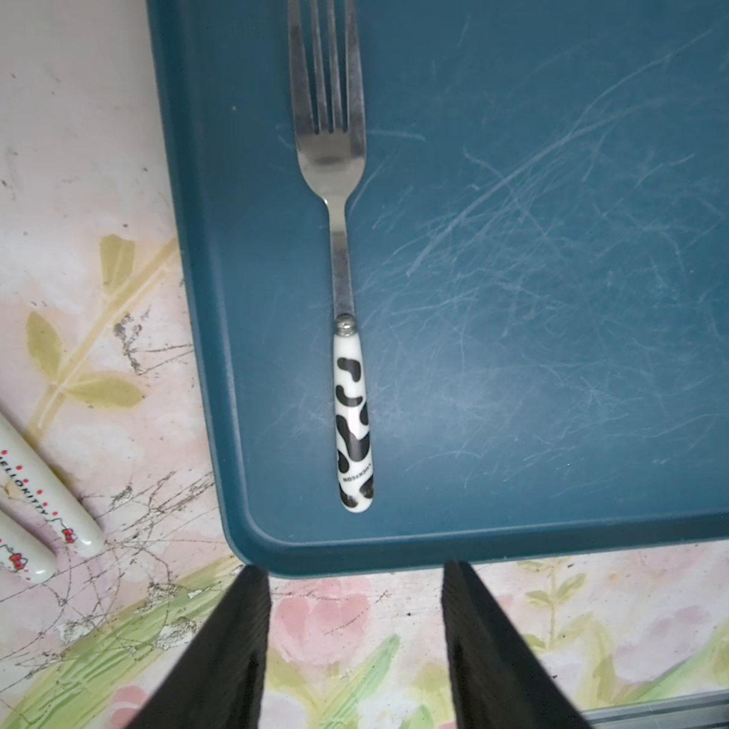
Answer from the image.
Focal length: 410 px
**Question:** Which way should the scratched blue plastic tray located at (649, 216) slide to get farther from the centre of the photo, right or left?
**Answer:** Right

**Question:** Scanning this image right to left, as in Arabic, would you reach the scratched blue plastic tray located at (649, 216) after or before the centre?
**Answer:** Before

